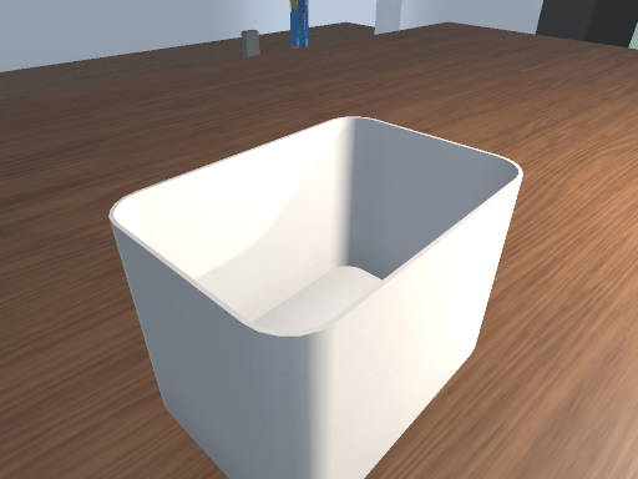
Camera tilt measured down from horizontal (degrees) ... 34
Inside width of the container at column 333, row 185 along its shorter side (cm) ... 13.1
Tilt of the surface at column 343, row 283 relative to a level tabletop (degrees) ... 0
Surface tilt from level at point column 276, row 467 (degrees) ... 90
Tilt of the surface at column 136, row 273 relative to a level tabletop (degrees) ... 90
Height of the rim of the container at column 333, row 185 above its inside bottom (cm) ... 13.2
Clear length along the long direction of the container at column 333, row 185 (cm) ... 18.8
